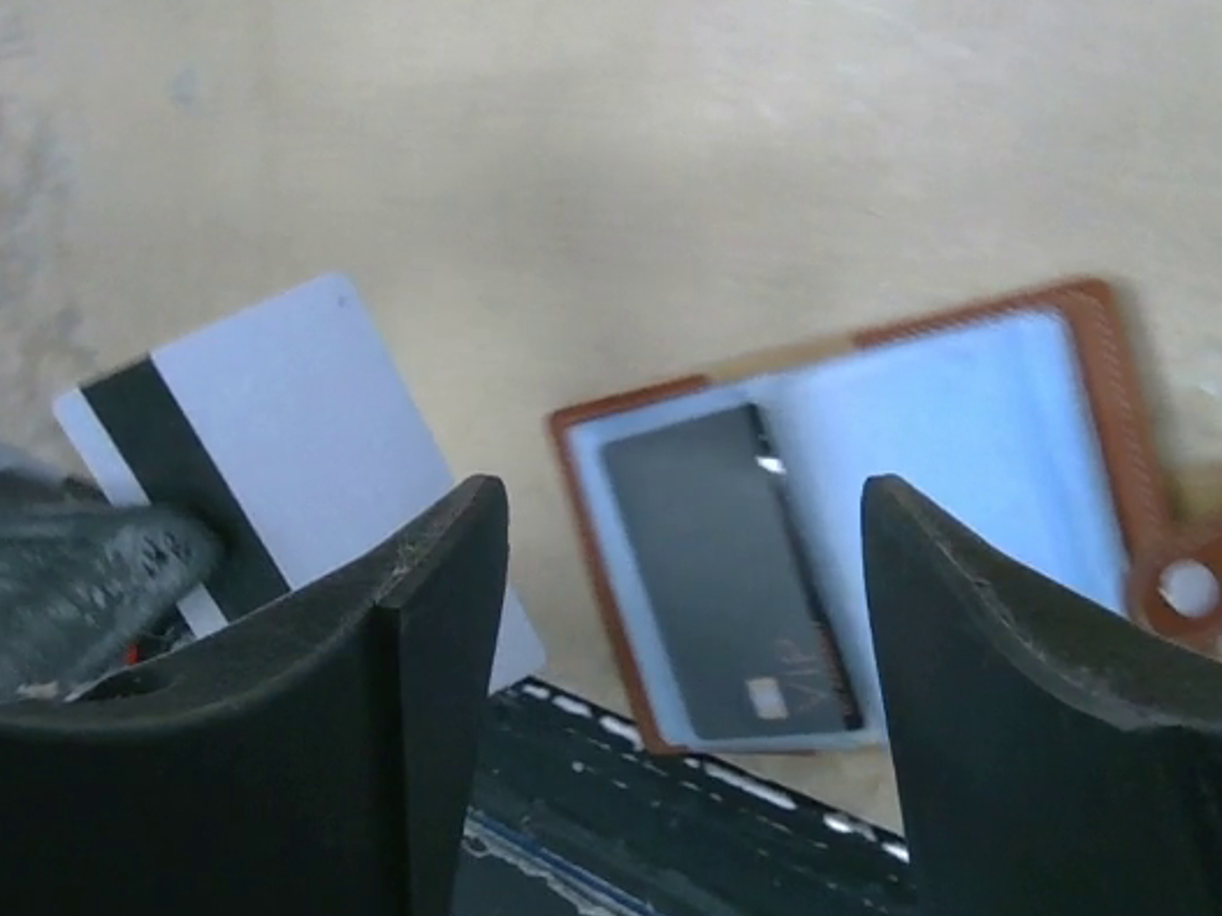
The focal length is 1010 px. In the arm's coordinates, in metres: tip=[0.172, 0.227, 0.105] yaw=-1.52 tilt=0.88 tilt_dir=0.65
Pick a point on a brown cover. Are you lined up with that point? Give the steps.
Brown cover: pixel (1162, 502)
Going straight down, the gripper lands at: (911, 396)
Gap right in the image ≈ 0.052 m
Gap up in the image ≈ -0.017 m
Image right, in the arm's axes = (cos(yaw), sin(yaw)) = (cos(-1.52), sin(-1.52)) = (0.051, -0.999)
Image up, in the arm's axes = (-sin(yaw), cos(yaw)) = (0.999, 0.051)
Move = gap right × image right + gap up × image up = 0.052 × (0.051, -0.999) + (-0.017) × (0.999, 0.051) = (-0.014, -0.053) m
Target = tip + move = (0.172, 0.227) + (-0.014, -0.053) = (0.158, 0.174) m
Distance to move = √((-0.014)² + (-0.053)²) = 0.055 m
Lined up (within 0.02 m)? 0.055 ≥ 0.02, so no
